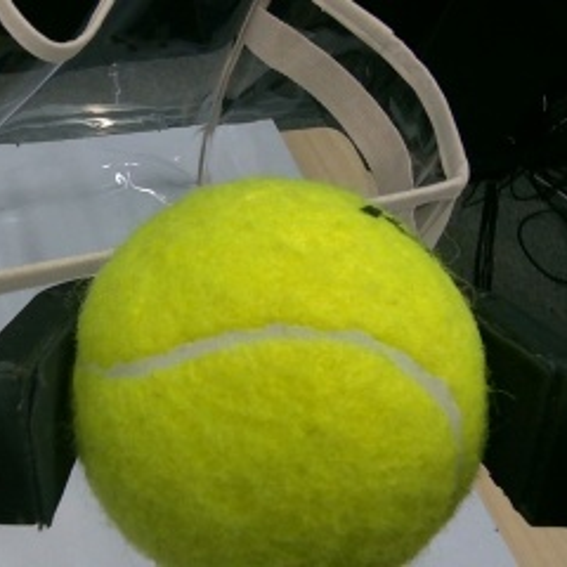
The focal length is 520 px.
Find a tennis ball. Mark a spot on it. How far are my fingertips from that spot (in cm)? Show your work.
Where the fingertips would meet: at (261, 312), depth ≈ 11.2 cm
Tennis ball: at (279, 395), depth ≈ 6.0 cm
Ahead = object depth − fingertip depth = 6.0 − 11.2 = -5.2 cm
Right of the fingertips ≈ -0.2 cm
Down from the fingertips ≈ 0.7 cm
Straight-line distance = √(ahead² + right² + down²) = √((-5.2)² + (-0.2)² + 0.7²) = 5.3 cm
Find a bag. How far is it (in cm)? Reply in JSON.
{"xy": [57, 126], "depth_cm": 43.9}
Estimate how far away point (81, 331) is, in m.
0.077
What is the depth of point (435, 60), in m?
1.297
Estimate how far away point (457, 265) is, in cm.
138.3
